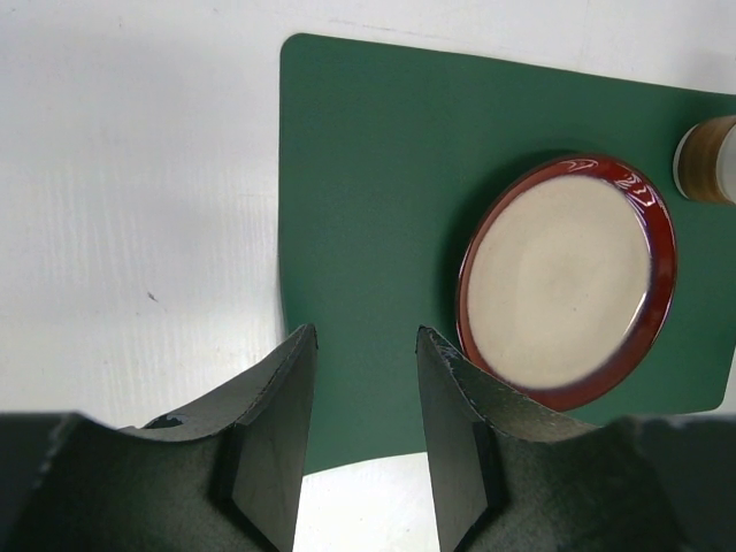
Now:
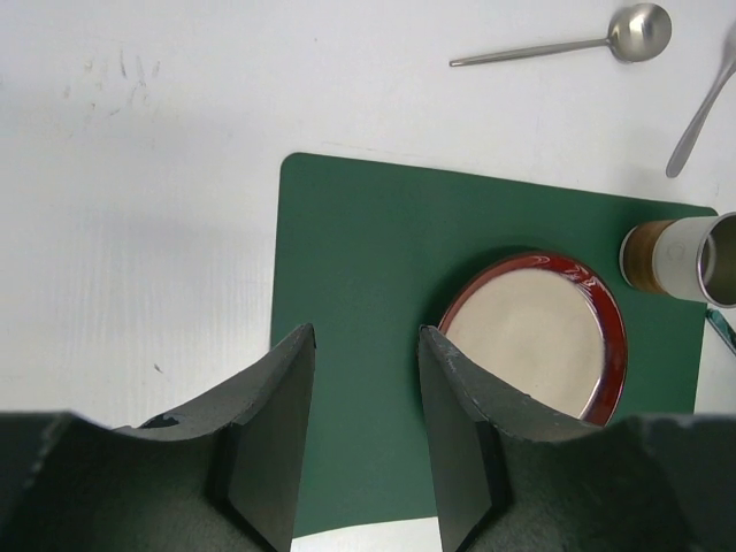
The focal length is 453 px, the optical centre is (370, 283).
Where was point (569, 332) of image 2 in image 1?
[613, 249]
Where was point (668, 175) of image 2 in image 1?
out of view
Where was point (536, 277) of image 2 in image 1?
[580, 186]
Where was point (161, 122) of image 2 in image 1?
out of view
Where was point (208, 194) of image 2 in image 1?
[195, 88]
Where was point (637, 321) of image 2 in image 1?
[687, 236]
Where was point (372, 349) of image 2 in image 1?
[393, 270]
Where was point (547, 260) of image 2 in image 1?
[593, 165]
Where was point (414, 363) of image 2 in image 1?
[441, 286]
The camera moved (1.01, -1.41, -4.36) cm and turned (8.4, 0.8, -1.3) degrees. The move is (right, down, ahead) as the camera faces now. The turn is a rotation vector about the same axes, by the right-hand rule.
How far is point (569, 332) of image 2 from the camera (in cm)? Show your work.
Match in image 1: (613, 249)
Lens distortion: small
Corrected for the turn = (613, 249) rotated by (-8.4, -0.8, 1.3) degrees = (605, 321)
Shift in x = 605 - 569 = 36 px
Pixels from centre = 605 - 370 = 235 px
Depth = (focal length × move right - pixels from centre × move ahead) / shift = (453 × 1.01 - 235 × (-4.36)) / 36 = (457.53 - (-1024.6)) / 36 = 1482.13 / 36 = 41.2 cm
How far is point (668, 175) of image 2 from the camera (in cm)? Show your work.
Match in image 1: out of view, so can't triangulate
Estimated depth ≈ 44.0 cm
